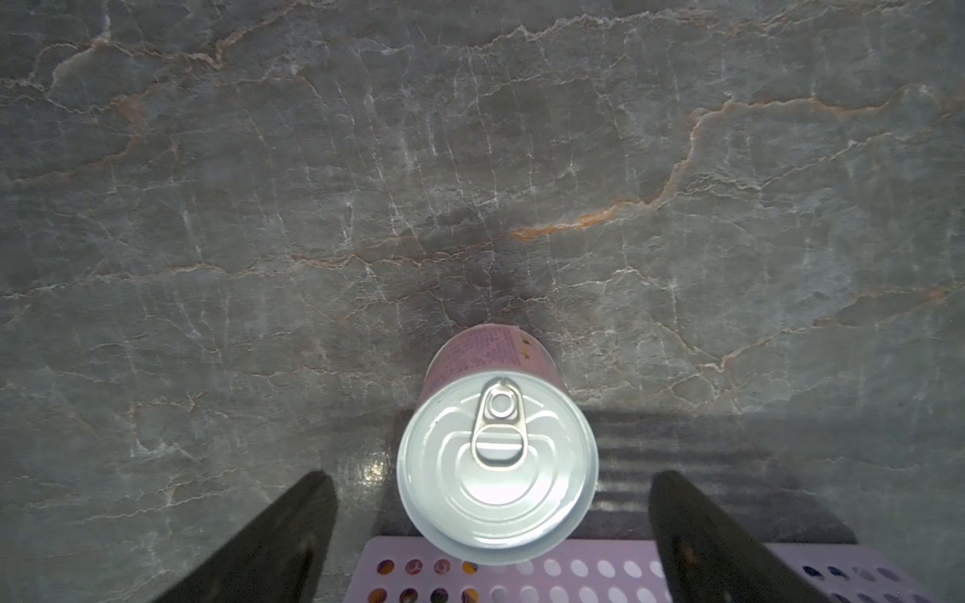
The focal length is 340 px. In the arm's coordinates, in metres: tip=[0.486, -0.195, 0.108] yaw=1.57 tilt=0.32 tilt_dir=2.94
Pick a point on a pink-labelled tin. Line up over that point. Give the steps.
Pink-labelled tin: at (497, 450)
Going straight down, the gripper lands at: (481, 430)
Error right in the image ≈ 0.006 m
Error up in the image ≈ -0.008 m
Image right, in the arm's axes = (cos(yaw), sin(yaw)) = (cos(1.57), sin(1.57)) = (0.001, 1.000)
Image up, in the arm's axes = (-sin(yaw), cos(yaw)) = (-1.000, 0.001)
Move = error right × image right + error up × image up = 0.006 × (0.001, 1.000) + (-0.008) × (-1.000, 0.001) = (0.008, 0.006) m
New position = tip + move = (0.486, -0.195) + (0.008, 0.006) = (0.494, -0.189) m
Distance to move = √(0.008² + 0.006²) = 0.010 m
Lined up before moving (within 0.02 m)? 0.010 < 0.02, so yes
